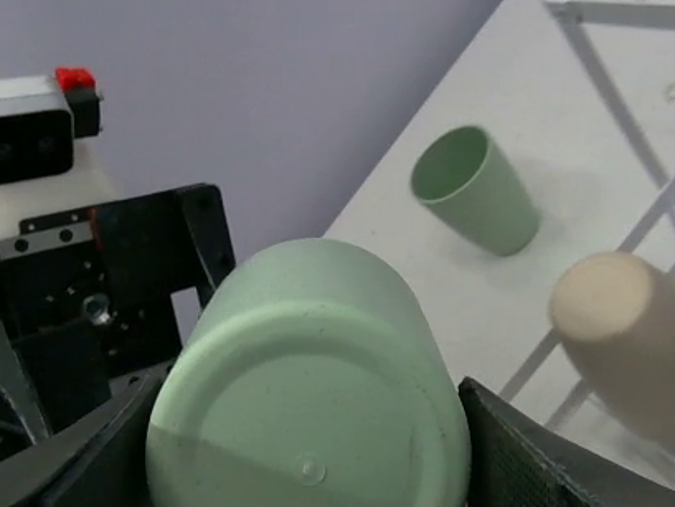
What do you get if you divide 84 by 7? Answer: Dividing 84 by 7 gives 12.
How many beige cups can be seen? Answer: Just one
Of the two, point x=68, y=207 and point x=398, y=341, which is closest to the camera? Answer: Pretty sure it's point x=398, y=341.
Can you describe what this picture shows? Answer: A gripper holds a pale green cup bottom-out above a white surface, with another green cup and a beige cup nearby and part of a black robotic device at the left.
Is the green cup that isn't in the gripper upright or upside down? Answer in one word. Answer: Upright
